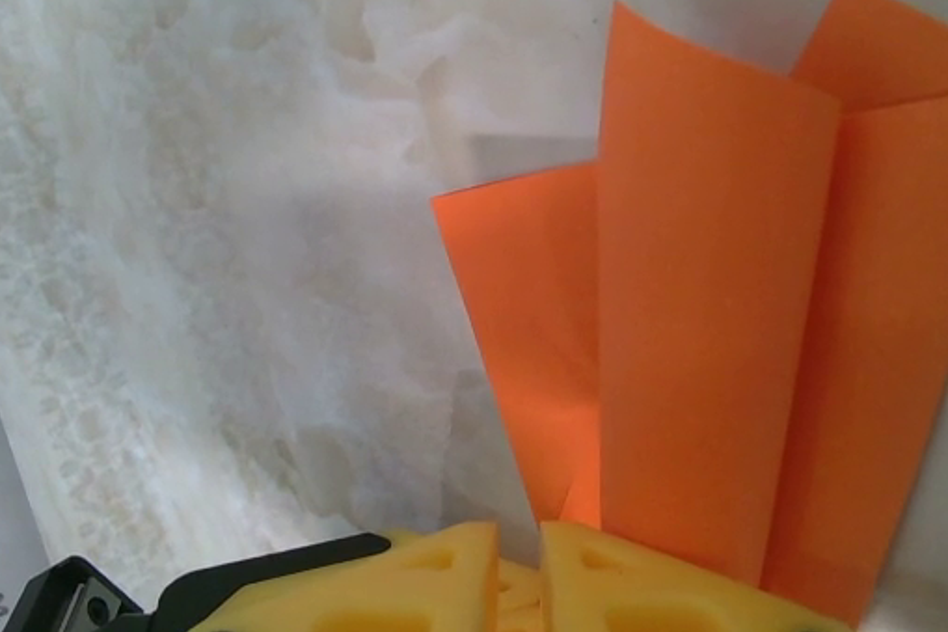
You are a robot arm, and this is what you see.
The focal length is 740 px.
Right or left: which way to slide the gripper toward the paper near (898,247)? right
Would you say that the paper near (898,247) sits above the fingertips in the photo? yes
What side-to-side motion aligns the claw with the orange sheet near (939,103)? right by 38 millimetres
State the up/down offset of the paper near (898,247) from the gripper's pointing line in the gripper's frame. up by 44 millimetres
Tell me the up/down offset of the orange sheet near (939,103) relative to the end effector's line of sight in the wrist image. up by 58 millimetres
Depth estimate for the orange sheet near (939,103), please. 66 millimetres
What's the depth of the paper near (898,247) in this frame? 70 millimetres
